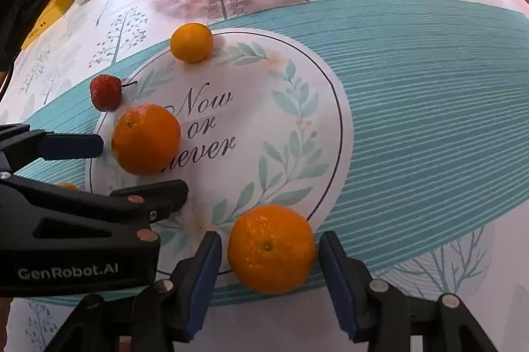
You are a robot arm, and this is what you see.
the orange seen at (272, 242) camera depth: 9.8cm.
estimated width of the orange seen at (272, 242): 3.8cm.
